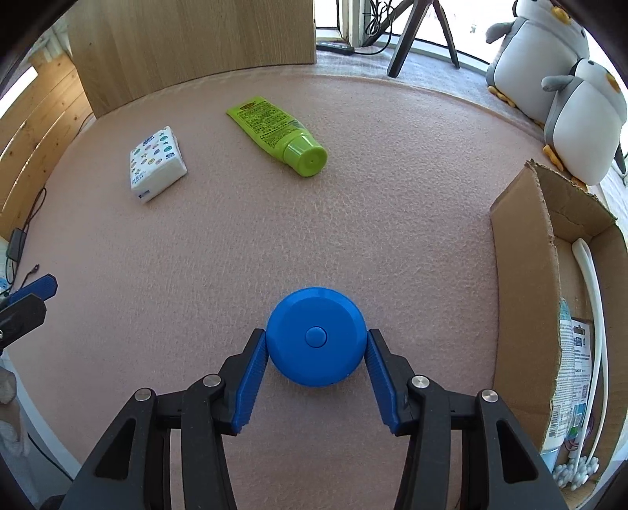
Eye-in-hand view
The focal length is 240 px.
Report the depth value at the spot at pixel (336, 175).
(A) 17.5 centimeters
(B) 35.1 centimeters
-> A
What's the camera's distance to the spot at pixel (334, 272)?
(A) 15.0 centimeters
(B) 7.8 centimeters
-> A
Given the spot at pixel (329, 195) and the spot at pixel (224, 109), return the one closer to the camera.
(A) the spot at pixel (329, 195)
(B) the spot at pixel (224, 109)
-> A
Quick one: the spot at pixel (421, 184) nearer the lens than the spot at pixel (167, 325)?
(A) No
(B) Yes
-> A
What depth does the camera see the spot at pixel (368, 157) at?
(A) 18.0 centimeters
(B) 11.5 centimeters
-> A
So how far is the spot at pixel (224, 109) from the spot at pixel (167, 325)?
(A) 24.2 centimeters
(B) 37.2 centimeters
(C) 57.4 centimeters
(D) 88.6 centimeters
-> A
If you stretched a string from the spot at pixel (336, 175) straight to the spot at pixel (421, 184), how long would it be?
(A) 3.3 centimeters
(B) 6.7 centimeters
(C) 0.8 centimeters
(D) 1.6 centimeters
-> B
